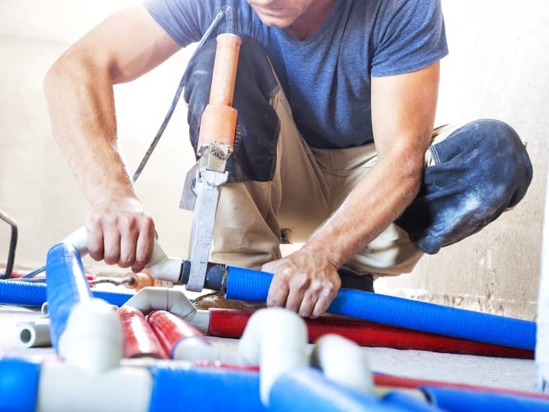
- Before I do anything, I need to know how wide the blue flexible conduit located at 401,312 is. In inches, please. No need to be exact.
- 2 inches
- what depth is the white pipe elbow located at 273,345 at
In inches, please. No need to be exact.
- 36 inches
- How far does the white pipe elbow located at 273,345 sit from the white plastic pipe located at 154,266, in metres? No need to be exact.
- 0.52 metres
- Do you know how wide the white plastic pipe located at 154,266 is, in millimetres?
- 47 millimetres
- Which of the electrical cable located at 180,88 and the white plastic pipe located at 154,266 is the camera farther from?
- the electrical cable
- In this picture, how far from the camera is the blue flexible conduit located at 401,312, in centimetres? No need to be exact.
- 148 centimetres
